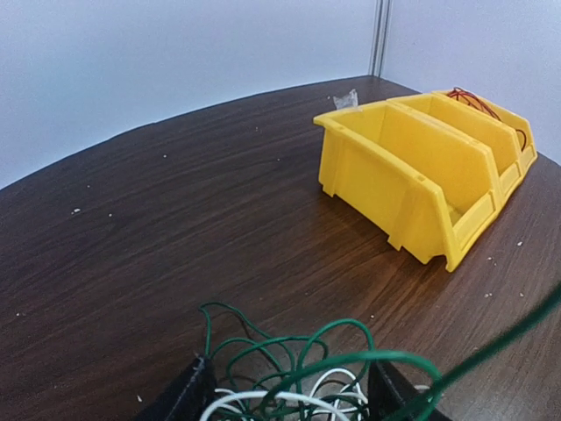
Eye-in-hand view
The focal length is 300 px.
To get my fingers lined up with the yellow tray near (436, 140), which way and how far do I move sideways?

0.155 m to the right

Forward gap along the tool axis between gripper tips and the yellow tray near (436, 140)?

0.228 m

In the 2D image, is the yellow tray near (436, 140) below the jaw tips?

no

